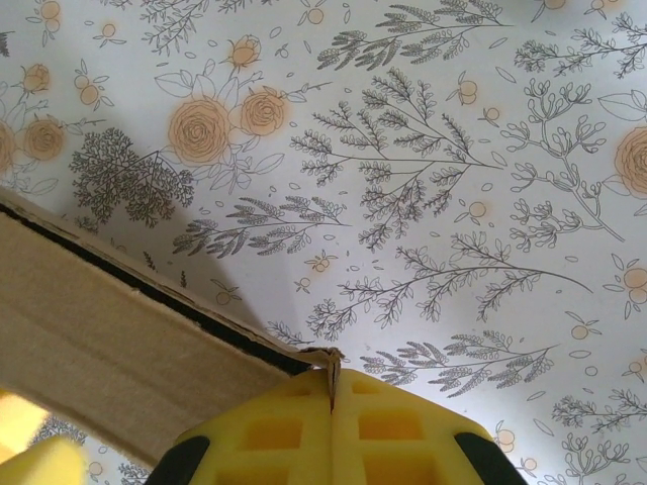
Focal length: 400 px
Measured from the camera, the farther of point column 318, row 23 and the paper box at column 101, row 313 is point column 318, row 23.
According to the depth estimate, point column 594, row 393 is 220 mm from the camera.
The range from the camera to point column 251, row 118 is 239 mm.
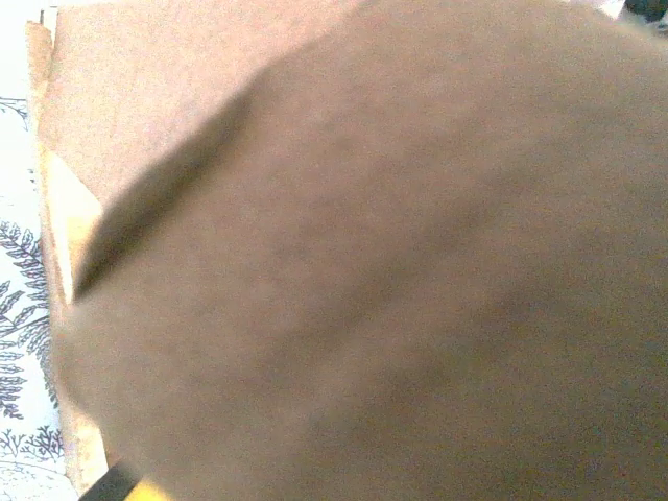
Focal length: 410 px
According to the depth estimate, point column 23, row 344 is 138 mm from the camera.
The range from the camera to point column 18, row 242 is 139 mm.
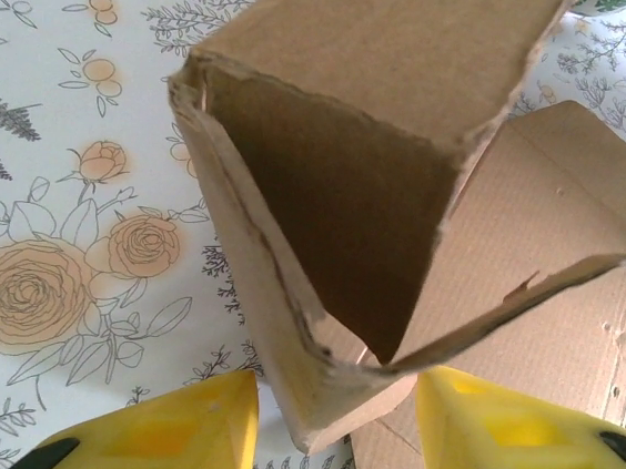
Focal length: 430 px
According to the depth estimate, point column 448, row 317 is 206 mm from the camera.
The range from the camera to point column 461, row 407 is 71 mm.
